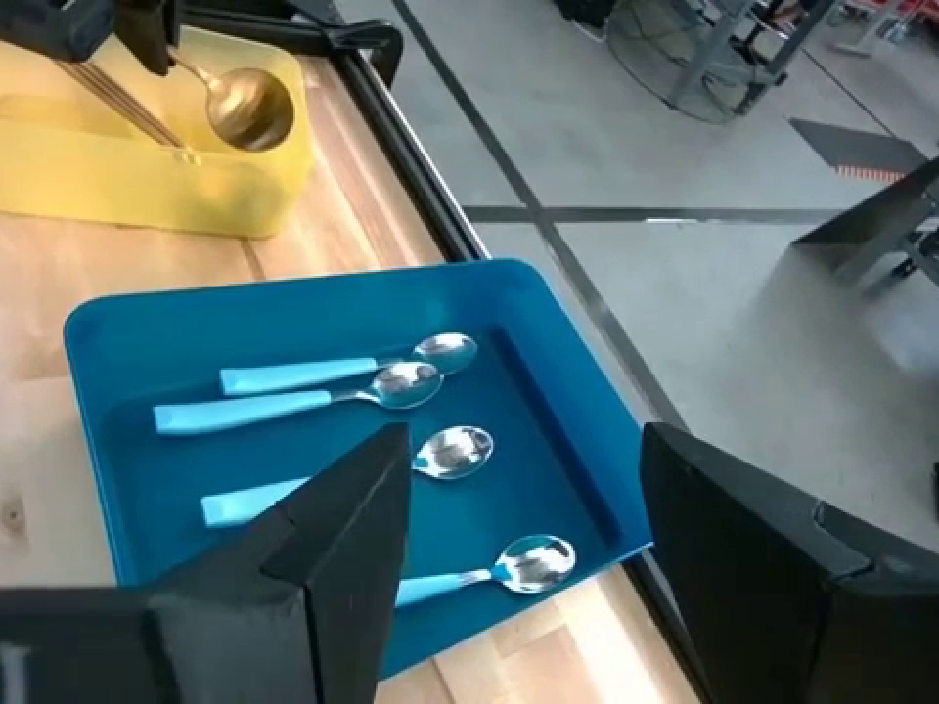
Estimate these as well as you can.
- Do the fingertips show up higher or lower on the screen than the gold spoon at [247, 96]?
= lower
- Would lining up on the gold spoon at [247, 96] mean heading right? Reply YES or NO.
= NO
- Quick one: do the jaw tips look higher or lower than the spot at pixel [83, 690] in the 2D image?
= higher
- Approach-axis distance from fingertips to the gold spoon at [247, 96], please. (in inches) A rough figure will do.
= 14
